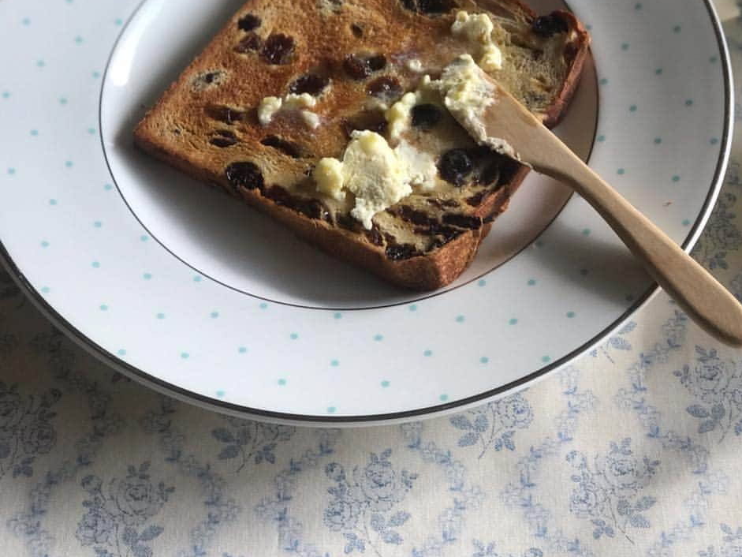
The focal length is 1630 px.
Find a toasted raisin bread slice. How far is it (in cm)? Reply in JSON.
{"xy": [352, 77], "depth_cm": 57.3}
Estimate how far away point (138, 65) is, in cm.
59.1
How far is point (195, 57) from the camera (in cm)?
59.4
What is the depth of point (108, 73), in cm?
58.1
